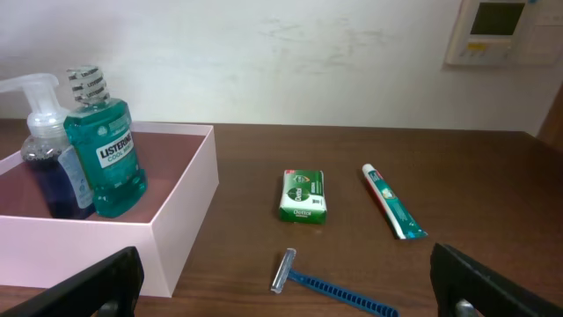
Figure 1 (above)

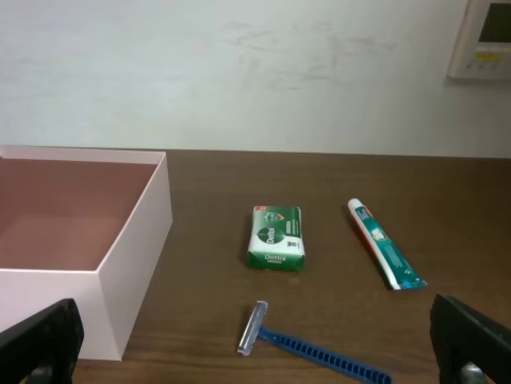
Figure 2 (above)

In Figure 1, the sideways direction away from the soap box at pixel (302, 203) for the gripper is left.
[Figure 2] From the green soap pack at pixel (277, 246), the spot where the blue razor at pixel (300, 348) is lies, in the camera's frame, 1.2 centimetres right, 6.8 centimetres down and 7.5 centimetres back.
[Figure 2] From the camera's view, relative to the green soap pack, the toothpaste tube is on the right.
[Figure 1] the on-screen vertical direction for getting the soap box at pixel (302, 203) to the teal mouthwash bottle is up
